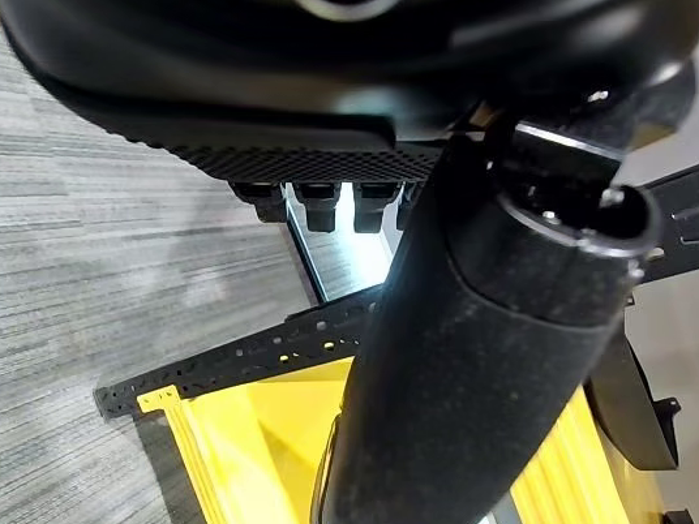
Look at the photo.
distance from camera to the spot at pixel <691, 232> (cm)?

Roughly 21.4 centimeters

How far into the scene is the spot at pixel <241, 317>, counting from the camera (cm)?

Roughly 81.4 centimeters

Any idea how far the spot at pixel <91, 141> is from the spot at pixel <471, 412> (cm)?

Roughly 81.9 centimeters

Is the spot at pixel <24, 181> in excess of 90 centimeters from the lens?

Nope

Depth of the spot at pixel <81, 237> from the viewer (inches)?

Roughly 24.6 inches

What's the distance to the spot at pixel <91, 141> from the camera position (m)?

Roughly 0.690 meters

